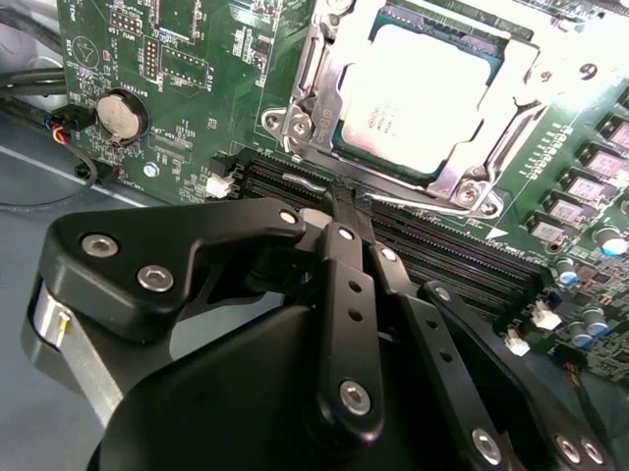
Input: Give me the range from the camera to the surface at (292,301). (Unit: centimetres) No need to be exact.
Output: Around 11 centimetres.
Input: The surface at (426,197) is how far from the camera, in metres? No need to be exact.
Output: I'd estimate 0.16 metres.
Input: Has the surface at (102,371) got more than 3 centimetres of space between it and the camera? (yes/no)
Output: Yes
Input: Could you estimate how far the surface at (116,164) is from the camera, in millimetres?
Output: About 192 millimetres.
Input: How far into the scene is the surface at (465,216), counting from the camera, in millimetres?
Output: Roughly 159 millimetres from the viewpoint.
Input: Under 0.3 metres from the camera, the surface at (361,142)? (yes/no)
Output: Yes
